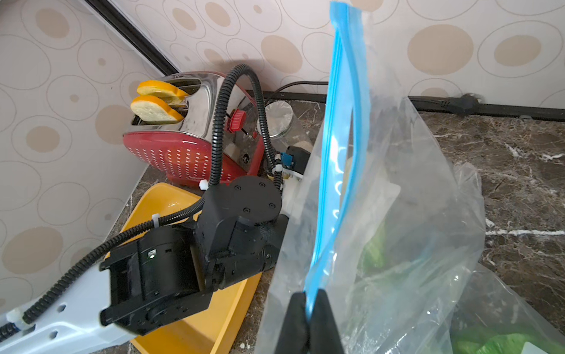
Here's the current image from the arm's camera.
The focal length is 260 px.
Tell which is farther away: pixel <64, 271> or pixel <12, 26>.
(A) pixel <64, 271> (B) pixel <12, 26>
(A)
What distance separates pixel <558, 254> from pixel <12, 26>?
(A) 695 mm (B) 459 mm (C) 1053 mm (D) 303 mm
(C)
I'd like the distance from the camera to pixel <183, 313>.
(A) 425 mm (B) 1146 mm (C) 698 mm (D) 258 mm
(D)
